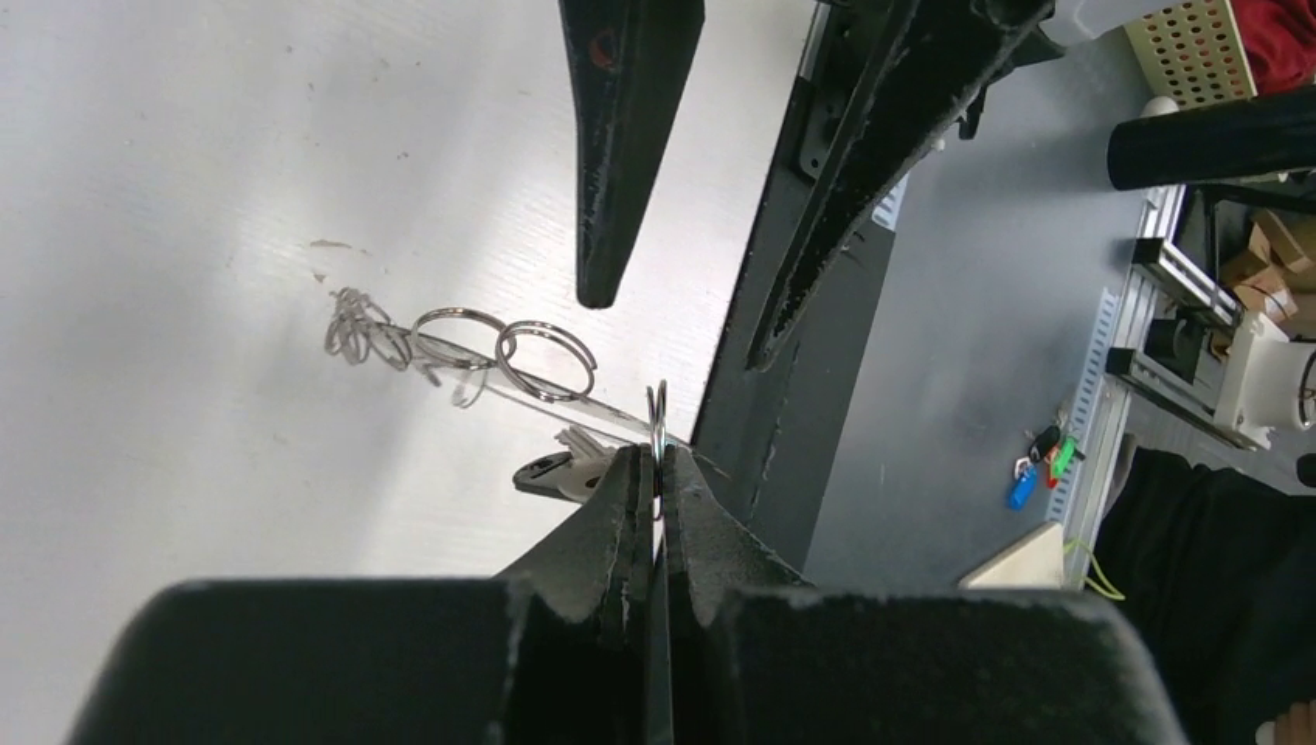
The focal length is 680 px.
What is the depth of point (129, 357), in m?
0.281
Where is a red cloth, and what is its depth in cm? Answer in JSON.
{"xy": [1281, 38], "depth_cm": 64.6}
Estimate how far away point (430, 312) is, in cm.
34.2
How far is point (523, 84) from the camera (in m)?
0.356
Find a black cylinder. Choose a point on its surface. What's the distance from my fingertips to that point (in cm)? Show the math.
Where the fingertips would meet: pixel (659, 462), depth ≈ 14.9 cm
Black cylinder: pixel (1240, 138), depth ≈ 60.0 cm
Forward = object depth − fingertip depth = 60.0 − 14.9 = 45.1 cm
Right of the fingertips ≈ 51.9 cm
Down from the fingertips ≈ -23.5 cm
Straight-line distance = √(forward² + right² + down²) = √(45.1² + 51.9² + (-23.5)²) = 72.7 cm
